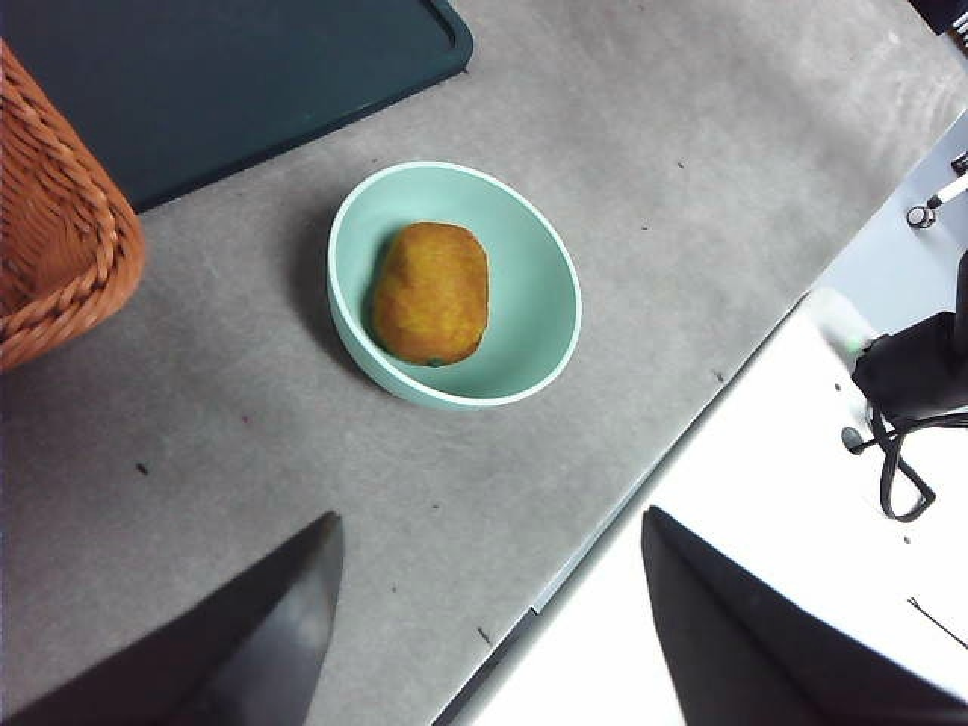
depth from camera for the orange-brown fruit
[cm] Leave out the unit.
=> 30.5
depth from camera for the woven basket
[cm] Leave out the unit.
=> 24.3
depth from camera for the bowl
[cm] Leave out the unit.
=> 34.0
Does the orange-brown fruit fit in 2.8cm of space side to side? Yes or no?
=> No.
